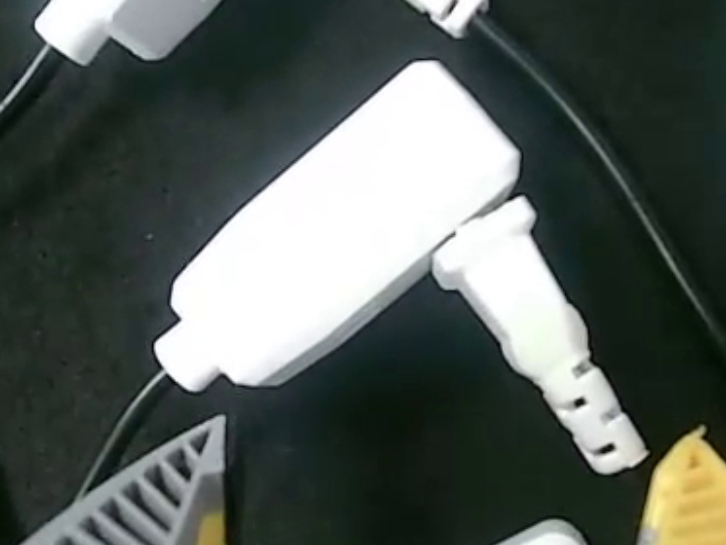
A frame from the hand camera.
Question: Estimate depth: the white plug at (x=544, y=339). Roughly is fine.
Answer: 120 mm

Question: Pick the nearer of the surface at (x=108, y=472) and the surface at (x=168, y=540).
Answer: the surface at (x=168, y=540)

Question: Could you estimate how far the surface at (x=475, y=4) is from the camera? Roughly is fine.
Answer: 134 mm

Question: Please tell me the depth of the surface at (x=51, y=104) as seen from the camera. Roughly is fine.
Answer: 156 mm

